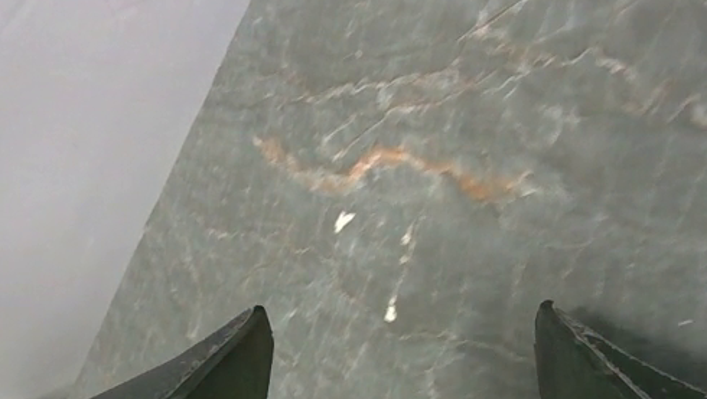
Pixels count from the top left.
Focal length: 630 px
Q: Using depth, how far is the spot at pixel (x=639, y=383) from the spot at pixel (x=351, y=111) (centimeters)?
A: 18 cm
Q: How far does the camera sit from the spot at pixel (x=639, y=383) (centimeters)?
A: 9 cm
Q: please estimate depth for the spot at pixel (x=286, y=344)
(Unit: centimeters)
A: 24 cm
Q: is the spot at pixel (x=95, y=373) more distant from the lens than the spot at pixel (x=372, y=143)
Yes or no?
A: Yes
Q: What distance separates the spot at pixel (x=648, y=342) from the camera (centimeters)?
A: 13 cm
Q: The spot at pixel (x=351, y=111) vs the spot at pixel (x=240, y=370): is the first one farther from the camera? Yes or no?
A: Yes
